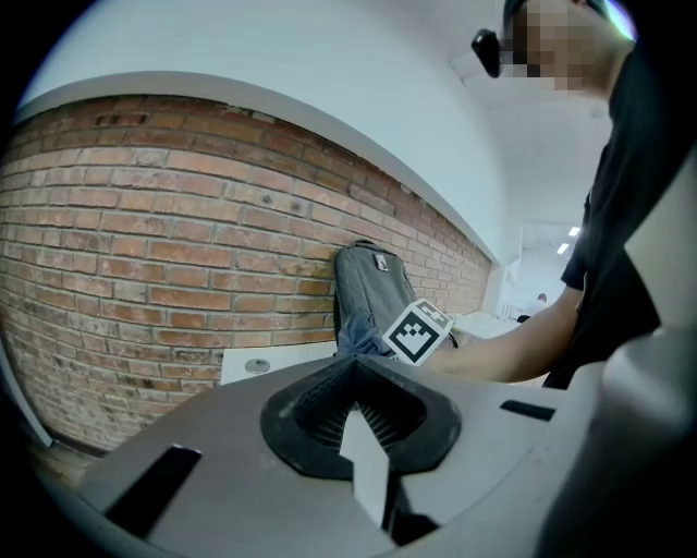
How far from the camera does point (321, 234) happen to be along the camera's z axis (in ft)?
1.641

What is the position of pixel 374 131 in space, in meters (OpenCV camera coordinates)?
(0.066, -0.413, 0.374)

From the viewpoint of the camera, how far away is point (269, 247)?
1.380 ft

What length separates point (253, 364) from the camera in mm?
363

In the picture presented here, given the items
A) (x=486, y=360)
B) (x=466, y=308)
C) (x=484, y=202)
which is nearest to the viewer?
(x=486, y=360)

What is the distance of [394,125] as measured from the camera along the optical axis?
40.9 centimetres

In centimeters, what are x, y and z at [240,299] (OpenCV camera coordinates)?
(-30.1, 6.2, 39.6)

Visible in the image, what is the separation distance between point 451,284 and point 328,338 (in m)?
0.985

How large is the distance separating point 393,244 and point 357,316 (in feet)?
1.407

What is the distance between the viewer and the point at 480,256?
1444 mm

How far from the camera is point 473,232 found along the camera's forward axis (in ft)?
2.988

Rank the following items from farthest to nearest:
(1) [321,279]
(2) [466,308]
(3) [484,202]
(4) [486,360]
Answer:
(2) [466,308] > (3) [484,202] > (1) [321,279] > (4) [486,360]

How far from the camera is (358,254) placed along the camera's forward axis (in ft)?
1.589

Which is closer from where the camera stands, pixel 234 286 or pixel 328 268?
pixel 234 286

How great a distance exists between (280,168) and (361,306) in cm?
43.5

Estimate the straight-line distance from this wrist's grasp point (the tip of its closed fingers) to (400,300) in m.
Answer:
0.364

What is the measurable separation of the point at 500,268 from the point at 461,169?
5.885 ft

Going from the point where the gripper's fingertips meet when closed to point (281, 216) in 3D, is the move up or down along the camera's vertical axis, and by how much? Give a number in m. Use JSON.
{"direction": "up", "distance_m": 0.221}

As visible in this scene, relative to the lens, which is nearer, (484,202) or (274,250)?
(274,250)

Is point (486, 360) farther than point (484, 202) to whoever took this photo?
No

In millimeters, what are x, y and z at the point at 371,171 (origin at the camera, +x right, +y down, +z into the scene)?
(80, -396, 555)

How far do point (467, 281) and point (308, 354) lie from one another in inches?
58.04

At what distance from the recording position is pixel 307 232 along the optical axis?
47.4 cm

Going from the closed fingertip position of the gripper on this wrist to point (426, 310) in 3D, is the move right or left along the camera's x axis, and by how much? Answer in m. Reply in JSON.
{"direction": "right", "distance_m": 0.100}

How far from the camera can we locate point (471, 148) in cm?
76.0

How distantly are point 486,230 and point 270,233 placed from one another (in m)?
1.450

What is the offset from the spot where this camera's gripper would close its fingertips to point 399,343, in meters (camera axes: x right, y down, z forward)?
(0.057, 0.038, 0.097)
